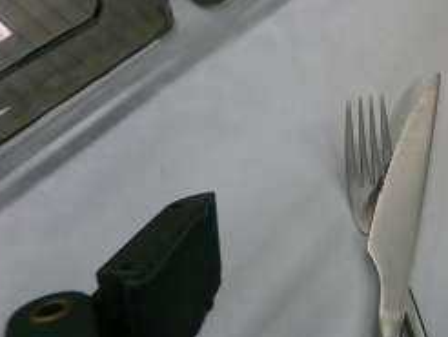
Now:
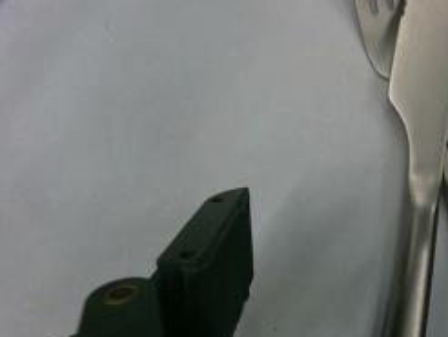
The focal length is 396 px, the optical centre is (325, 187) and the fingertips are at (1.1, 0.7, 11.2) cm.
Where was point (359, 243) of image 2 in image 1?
out of view
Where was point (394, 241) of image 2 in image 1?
out of view
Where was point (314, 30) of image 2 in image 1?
[315, 193]
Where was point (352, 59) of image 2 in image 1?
[341, 218]
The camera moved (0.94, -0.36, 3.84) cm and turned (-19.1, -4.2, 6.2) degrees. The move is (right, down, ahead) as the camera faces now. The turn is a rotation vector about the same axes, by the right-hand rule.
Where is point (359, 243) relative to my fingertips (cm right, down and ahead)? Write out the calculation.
Same point in image 1: out of view, so can't triangulate
Depth by eye ~ 13.0 cm
Right of the camera = (x - centre x) * depth / focal length = (359 - 325) * 13.0 / 396 = 1.1 cm
Down from the camera = (y - centre y) * depth / focal length = (243 - 187) * 13.0 / 396 = 1.8 cm
From the fingertips = (right, down, depth) - fingertips = (1.1, 1.8, 13.0) - (1.1, 0.7, 11.2) = (0.0, 1.1, 1.8) cm
If I closed now, would that point be between the fingertips? maybe
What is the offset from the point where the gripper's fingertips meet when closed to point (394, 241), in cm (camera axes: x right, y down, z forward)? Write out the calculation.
Same point in image 1: out of view, so can't triangulate
Depth by eye ~ 13.0 cm
Right of the camera = (x - centre x) * depth / focal length = (394 - 325) * 13.0 / 396 = 2.3 cm
Down from the camera = (y - centre y) * depth / focal length = (241 - 187) * 13.0 / 396 = 1.8 cm
From the fingertips = (right, down, depth) - fingertips = (2.3, 1.8, 13.0) - (1.1, 0.7, 11.2) = (1.2, 1.1, 1.8) cm
If I closed now, would that point be between the fingertips? maybe
